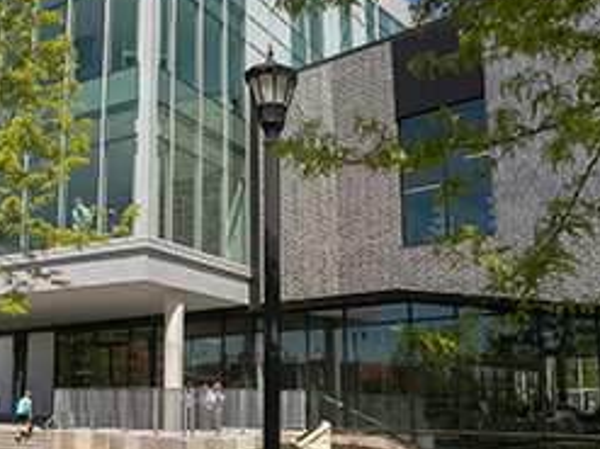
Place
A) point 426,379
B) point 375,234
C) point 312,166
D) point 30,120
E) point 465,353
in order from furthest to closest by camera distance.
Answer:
1. point 375,234
2. point 426,379
3. point 30,120
4. point 312,166
5. point 465,353

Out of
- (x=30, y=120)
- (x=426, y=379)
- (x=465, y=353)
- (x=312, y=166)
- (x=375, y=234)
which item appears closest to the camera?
(x=465, y=353)

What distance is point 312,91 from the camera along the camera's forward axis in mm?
25669

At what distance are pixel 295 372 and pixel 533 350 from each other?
21.0ft

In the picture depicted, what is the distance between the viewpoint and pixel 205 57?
2348 centimetres

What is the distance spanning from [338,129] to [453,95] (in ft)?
13.3

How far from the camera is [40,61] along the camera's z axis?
13459 mm

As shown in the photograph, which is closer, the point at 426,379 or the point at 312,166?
the point at 312,166

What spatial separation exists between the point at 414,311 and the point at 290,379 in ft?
12.8

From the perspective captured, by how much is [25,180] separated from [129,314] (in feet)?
44.7

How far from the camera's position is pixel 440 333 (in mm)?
5194

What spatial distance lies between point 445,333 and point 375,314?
1595 centimetres

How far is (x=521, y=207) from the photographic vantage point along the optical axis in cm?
2041

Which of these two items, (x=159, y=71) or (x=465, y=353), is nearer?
(x=465, y=353)

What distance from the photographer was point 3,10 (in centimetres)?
1349

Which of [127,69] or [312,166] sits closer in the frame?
[312,166]

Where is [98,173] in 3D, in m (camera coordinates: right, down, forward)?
(-5.09, -1.29, 21.26)

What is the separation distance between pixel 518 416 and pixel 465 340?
13723 mm

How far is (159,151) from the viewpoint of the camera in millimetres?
21093

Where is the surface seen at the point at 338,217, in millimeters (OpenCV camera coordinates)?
(1041, -232, 23936)

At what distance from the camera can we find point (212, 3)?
2415cm

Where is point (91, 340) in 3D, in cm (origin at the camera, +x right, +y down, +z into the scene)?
(-697, 385, 2853)

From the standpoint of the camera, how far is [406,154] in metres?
5.89
